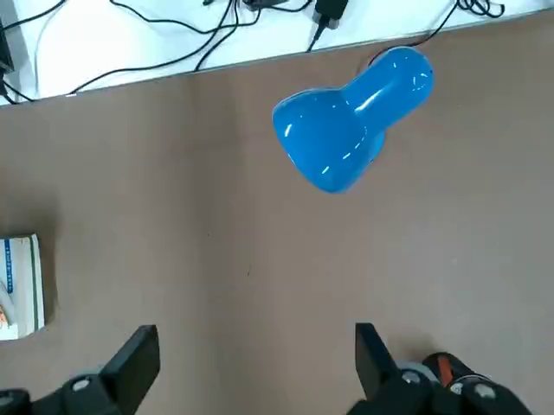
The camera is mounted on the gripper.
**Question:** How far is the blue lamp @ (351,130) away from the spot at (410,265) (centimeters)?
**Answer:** Looks like 38.9 cm.

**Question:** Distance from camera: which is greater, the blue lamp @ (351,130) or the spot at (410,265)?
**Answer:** My answer is the spot at (410,265).

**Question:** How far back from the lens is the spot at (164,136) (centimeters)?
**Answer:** Estimated at 61.8 cm.

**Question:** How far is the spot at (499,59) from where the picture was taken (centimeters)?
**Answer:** Depth: 60.9 cm.

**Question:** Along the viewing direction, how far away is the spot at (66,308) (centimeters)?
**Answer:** The spot at (66,308) sits about 60.5 cm away.

